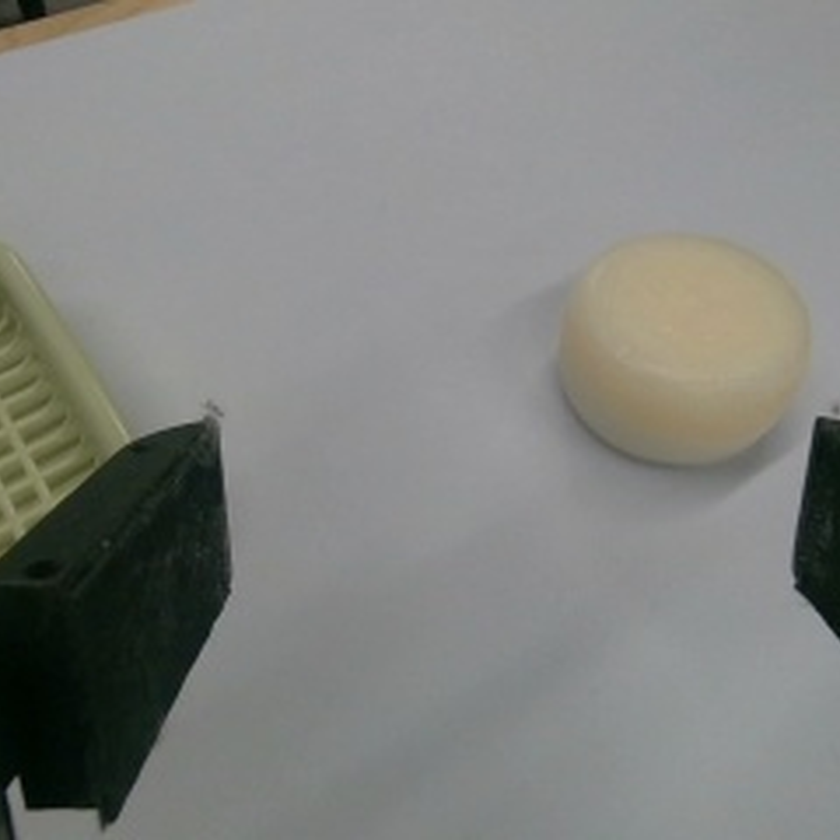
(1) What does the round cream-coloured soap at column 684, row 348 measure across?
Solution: 0.062 meters
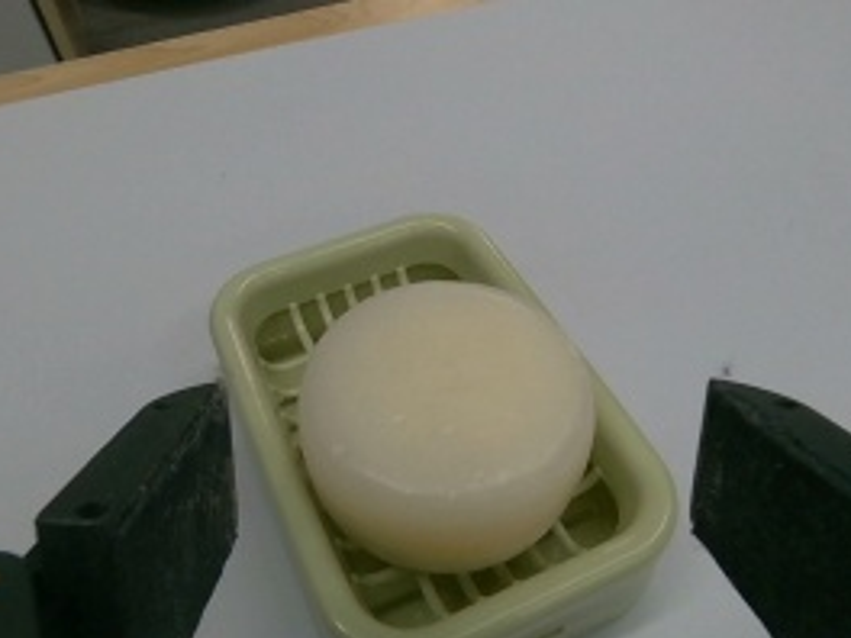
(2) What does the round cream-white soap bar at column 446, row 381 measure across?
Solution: 0.063 meters
